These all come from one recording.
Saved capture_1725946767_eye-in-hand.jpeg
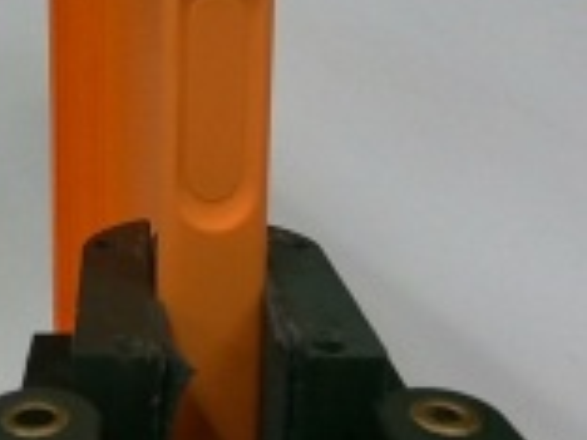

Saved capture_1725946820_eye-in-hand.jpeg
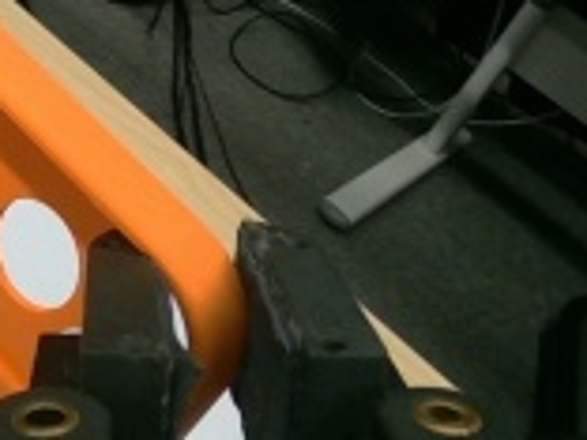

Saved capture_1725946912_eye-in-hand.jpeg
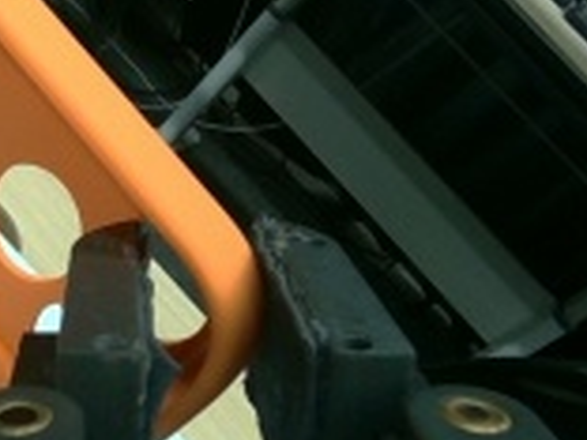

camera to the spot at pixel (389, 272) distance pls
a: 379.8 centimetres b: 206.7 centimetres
b
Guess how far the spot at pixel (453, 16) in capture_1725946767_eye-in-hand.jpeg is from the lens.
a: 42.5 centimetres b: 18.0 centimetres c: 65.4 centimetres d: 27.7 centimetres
a
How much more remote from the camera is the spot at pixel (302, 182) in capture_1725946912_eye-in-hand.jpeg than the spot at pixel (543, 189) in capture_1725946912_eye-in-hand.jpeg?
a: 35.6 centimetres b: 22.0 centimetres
a
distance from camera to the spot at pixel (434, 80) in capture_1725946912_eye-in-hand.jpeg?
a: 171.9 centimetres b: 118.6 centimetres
a
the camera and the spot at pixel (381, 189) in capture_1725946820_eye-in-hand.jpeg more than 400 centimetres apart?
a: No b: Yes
a
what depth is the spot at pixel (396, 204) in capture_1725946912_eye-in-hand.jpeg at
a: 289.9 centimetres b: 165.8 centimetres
b
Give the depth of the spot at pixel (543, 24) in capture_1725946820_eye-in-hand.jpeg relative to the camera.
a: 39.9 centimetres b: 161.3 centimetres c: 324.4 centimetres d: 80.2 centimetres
b
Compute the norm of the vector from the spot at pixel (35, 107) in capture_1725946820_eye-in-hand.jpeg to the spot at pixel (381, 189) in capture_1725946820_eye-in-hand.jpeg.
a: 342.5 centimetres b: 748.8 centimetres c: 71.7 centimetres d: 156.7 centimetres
d
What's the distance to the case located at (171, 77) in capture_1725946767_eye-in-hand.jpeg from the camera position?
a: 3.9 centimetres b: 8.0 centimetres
b
